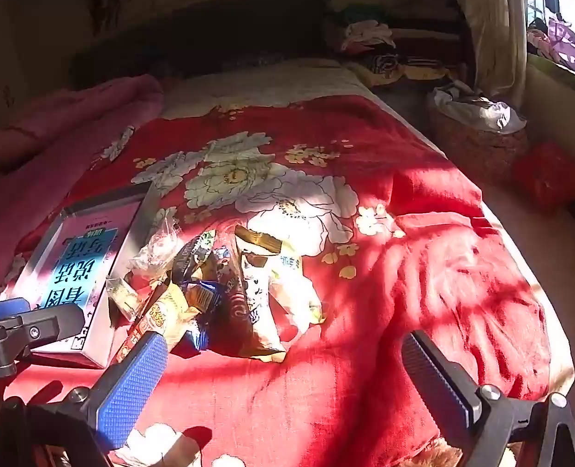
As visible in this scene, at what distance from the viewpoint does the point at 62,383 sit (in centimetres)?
20.0

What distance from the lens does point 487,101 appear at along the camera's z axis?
0.947m

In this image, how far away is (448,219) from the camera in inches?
11.96

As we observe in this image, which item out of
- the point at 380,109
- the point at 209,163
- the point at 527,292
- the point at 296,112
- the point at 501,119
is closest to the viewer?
the point at 527,292

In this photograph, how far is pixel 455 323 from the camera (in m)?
0.203

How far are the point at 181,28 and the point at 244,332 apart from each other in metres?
2.308

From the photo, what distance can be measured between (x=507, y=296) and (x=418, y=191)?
0.165 m

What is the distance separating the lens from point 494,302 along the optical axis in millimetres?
209

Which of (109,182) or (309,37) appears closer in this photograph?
(109,182)

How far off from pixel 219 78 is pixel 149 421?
5.535 feet

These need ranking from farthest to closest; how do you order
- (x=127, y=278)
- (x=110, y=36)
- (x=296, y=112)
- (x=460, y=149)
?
(x=110, y=36) → (x=460, y=149) → (x=296, y=112) → (x=127, y=278)

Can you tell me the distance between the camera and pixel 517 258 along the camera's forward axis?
0.247m

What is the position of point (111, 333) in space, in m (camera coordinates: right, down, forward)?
(-0.189, 0.105, 0.247)

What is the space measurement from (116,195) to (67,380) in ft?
1.049

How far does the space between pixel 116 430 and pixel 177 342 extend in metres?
0.185

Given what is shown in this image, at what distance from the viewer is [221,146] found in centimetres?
54.1

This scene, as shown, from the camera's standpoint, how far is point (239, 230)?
0.210m

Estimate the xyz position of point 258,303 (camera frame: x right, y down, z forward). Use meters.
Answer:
(-0.021, 0.051, 0.201)

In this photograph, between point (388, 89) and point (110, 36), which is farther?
point (110, 36)

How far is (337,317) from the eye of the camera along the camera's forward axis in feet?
0.734

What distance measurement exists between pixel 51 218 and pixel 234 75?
132.8cm

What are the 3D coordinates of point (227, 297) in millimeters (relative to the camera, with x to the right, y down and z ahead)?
(-54, 58, 247)

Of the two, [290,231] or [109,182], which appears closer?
[290,231]
